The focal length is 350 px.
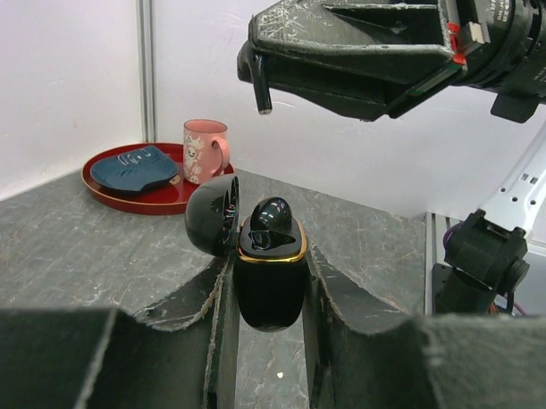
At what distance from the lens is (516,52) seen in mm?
187

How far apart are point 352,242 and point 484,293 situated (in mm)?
232

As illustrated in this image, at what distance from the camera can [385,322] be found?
0.067 meters

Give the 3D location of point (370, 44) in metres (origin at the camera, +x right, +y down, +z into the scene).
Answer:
(0.042, -0.069, 0.148)

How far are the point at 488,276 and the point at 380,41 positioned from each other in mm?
371

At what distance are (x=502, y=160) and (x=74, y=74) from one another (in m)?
0.867

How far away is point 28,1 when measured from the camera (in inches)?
23.11

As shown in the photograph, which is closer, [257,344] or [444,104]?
[257,344]

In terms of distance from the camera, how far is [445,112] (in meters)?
0.670

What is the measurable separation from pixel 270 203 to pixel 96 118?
791 mm

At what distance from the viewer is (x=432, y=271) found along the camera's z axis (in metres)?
0.568

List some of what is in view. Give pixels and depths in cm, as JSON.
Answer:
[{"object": "red tray", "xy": [120, 195], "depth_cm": 64.6}, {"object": "blue dish", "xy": [134, 169], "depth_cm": 71.7}, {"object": "pink cup", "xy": [204, 150], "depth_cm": 68.7}, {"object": "charging case", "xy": [271, 292], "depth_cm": 11.4}]

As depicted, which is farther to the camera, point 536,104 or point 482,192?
point 482,192

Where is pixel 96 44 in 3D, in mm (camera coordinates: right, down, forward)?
(-369, -336, 729)

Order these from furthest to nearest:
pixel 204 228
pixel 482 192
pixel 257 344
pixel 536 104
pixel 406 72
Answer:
pixel 482 192 → pixel 257 344 → pixel 536 104 → pixel 406 72 → pixel 204 228

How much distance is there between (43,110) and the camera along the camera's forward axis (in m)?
0.666

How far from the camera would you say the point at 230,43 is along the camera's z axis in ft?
2.527

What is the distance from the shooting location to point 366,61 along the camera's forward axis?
0.143m
